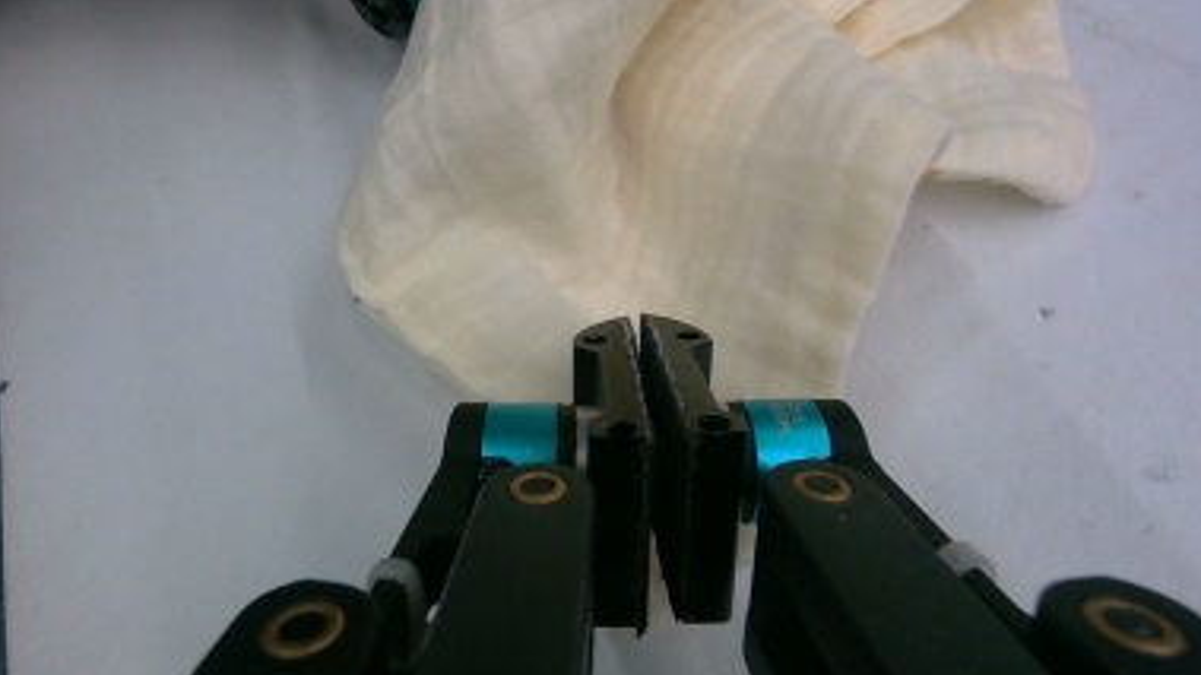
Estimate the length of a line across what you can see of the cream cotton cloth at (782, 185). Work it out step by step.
Real size ≈ 14.4 cm
Edge pixels: (353, 185), (1085, 185)
Size in the image = 1085 - 353 = 732 px
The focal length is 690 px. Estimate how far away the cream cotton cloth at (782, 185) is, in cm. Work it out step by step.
Distance from the camera = focal length · real size / size in the image = 690 · 14.4 / 732 = 13.6 cm
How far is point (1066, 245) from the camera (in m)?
0.133
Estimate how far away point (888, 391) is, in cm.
12.3
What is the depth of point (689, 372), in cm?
8.7
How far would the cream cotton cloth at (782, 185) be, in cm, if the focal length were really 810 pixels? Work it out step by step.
Distance from the camera = focal length · real size / size in the image = 810 · 14.4 / 732 = 15.9 cm
